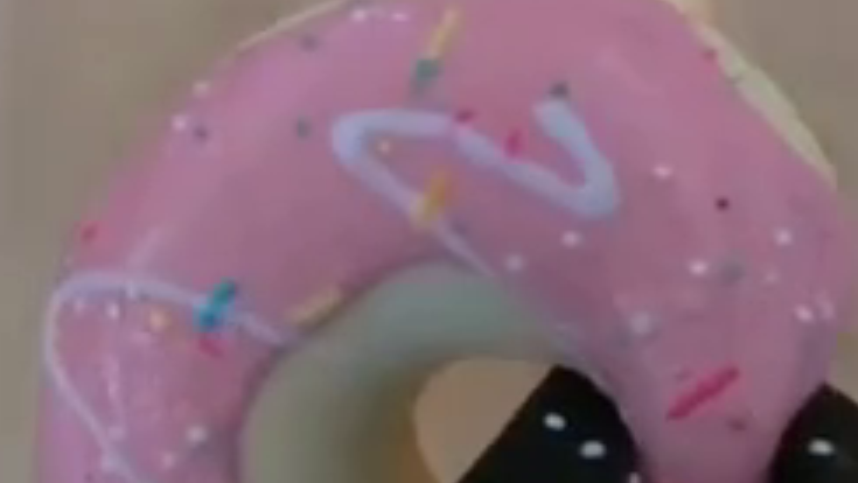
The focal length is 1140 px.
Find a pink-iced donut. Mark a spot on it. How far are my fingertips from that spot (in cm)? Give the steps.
Where the fingertips would meet: at (671, 377), depth: about 10.9 cm
Pink-iced donut: at (481, 173), depth: about 8.9 cm
Ahead = object depth - fingertip depth = 8.9 - 10.9 = -2.0 cm
Right of the fingertips: about -1.7 cm
Down from the fingertips: about -1.9 cm
Straight-line distance = sqrt(ahead^2 + right^2 + down^2) = sqrt((-2.0)^2 + (-1.7)^2 + (-1.9)^2) = 3.2 cm
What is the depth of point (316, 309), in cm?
9.5
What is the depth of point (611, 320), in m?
0.088
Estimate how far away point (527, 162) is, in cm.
8.8
